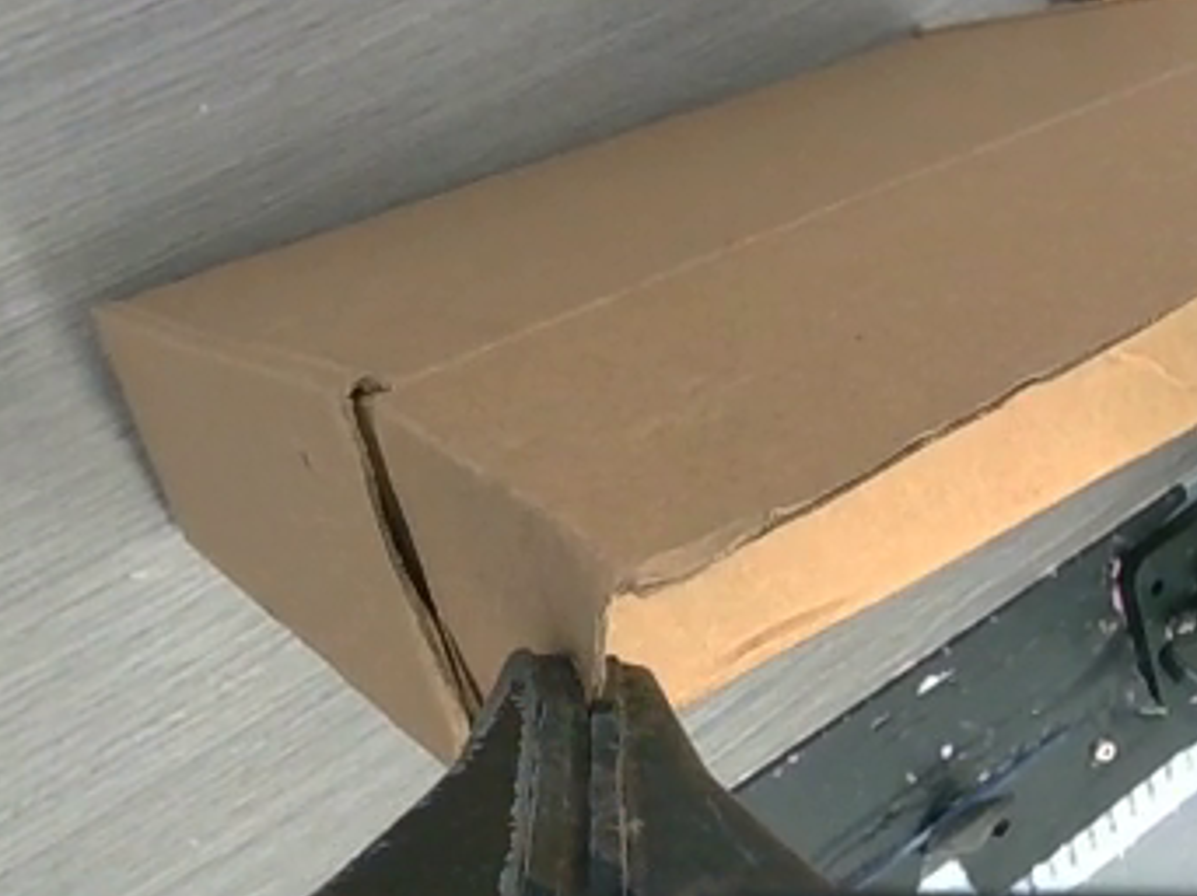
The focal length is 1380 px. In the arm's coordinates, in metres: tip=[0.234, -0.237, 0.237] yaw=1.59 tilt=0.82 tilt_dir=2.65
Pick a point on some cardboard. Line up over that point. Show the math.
Cardboard: at (663, 393)
Going straight down, the gripper lands at: (444, 601)
Gap right in the image ≈ 0.020 m
Gap up in the image ≈ 0.029 m
Image right, in the arm's axes = (cos(yaw), sin(yaw)) = (cos(1.59), sin(1.59)) = (-0.019, 1.000)
Image up, in the arm's axes = (-sin(yaw), cos(yaw)) = (-1.000, -0.019)
Move = gap right · image right + gap up · image up = 0.020 · (-0.019, 1.000) + 0.029 · (-1.000, -0.019) = (-0.029, 0.019) m
Target = tip + move = (0.234, -0.237) + (-0.029, 0.019) = (0.205, -0.218) m
Distance to move = √((-0.029)² + 0.019²) = 0.035 m
Already lined up (within 0.02 m)? 0.035 ≥ 0.02, so no
